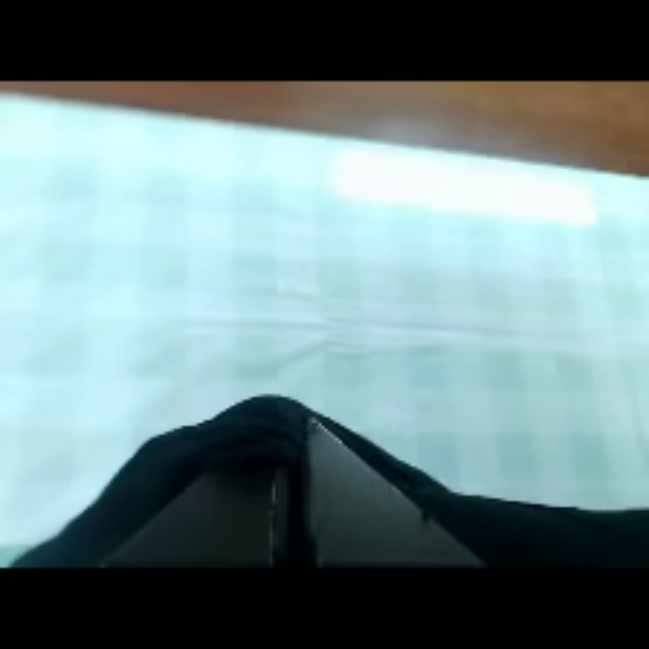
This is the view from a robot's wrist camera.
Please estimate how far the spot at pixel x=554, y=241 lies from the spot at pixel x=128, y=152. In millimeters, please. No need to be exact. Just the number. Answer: 424
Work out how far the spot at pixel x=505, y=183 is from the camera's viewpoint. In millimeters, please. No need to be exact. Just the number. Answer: 713
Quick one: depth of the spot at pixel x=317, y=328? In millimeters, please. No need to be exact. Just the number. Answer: 589
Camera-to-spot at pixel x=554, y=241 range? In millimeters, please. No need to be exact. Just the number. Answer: 707
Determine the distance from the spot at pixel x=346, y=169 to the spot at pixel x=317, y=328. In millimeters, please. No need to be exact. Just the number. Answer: 171
